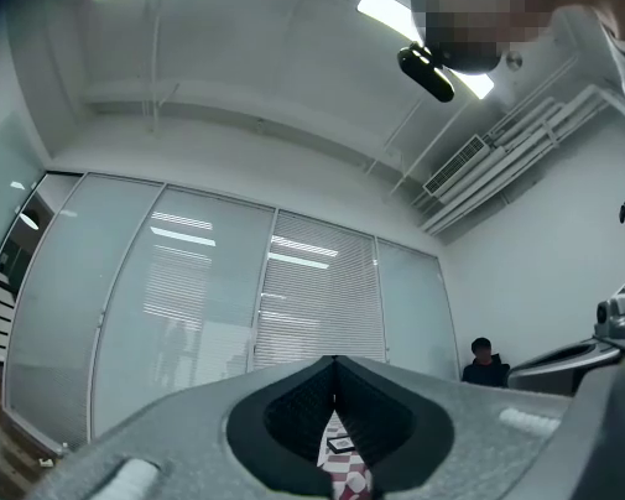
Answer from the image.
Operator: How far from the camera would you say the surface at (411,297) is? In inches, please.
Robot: 70 inches or so.
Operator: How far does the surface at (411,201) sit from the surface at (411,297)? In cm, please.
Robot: Approximately 171 centimetres.
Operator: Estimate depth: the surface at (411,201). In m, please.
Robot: It's roughly 2.74 metres from the lens.
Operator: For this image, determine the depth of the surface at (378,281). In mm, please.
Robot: Approximately 1760 millimetres.
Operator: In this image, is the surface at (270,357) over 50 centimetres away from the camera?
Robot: yep
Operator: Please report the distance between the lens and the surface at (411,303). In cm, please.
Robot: It's about 175 centimetres away.
